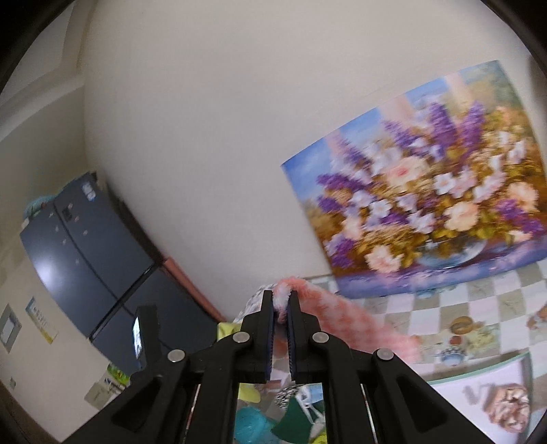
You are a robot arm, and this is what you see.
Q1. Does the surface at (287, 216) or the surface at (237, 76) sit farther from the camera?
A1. the surface at (287, 216)

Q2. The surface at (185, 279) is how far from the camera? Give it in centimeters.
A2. 156.6 cm

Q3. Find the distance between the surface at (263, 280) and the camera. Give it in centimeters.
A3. 94.0 cm

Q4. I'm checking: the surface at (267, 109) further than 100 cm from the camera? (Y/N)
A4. N

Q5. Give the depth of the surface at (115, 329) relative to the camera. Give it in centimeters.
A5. 105.4 cm

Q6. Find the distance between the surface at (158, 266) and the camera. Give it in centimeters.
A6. 142.9 cm

